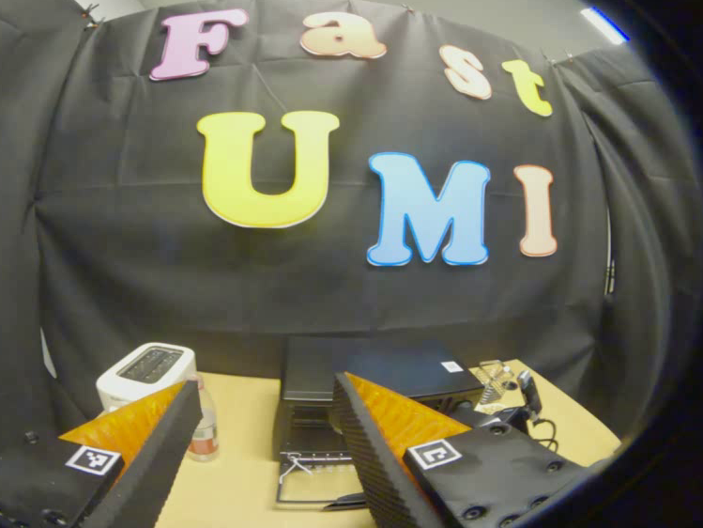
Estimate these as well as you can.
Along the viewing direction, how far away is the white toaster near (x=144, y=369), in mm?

The white toaster near (x=144, y=369) sits about 408 millimetres away.

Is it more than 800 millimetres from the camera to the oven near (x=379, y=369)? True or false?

False

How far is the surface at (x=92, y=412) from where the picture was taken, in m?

Roughly 0.575 metres.

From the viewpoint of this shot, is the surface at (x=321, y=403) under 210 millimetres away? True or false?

False

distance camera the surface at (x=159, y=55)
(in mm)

Approximately 551 millimetres.

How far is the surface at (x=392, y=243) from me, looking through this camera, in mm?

It's roughly 741 millimetres from the lens.

